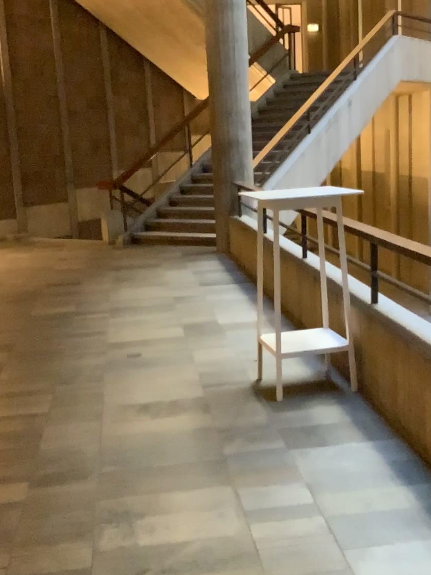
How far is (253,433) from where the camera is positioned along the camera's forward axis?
4152 mm

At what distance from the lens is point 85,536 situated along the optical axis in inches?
125

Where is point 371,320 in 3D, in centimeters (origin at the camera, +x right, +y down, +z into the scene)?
(89, 18, 459)

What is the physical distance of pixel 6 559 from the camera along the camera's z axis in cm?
305

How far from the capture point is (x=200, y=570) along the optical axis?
2885 millimetres

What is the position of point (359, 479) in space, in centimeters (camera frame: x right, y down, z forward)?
(63, 84, 355)

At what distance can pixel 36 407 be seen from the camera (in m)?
4.74

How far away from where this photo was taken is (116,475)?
374 cm

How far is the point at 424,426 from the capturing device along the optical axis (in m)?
3.78

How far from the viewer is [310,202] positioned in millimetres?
4674

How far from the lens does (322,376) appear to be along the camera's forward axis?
4823 millimetres
